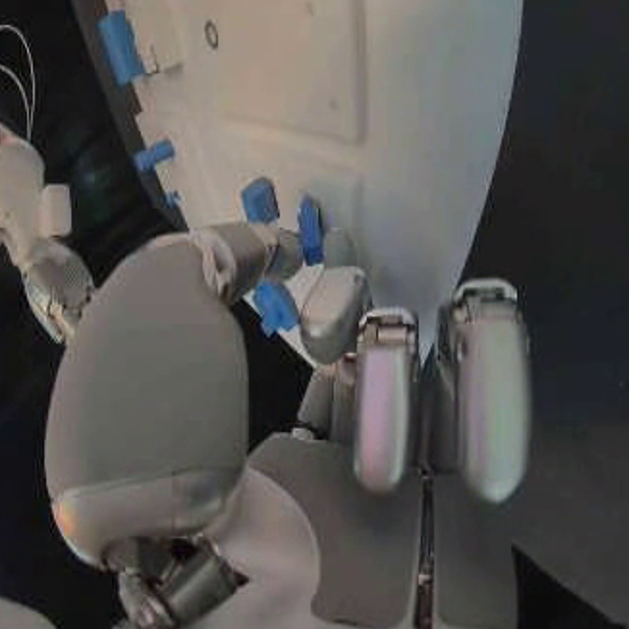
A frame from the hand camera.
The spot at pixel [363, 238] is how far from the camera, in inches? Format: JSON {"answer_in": 5.0}
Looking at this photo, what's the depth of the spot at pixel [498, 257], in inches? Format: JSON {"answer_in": 3.5}
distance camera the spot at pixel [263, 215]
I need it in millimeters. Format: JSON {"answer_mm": 147}
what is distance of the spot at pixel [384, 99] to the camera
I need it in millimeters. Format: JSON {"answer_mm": 80}
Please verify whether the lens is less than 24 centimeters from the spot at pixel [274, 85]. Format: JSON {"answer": true}
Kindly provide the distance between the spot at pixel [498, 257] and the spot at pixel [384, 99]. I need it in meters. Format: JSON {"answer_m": 0.065}
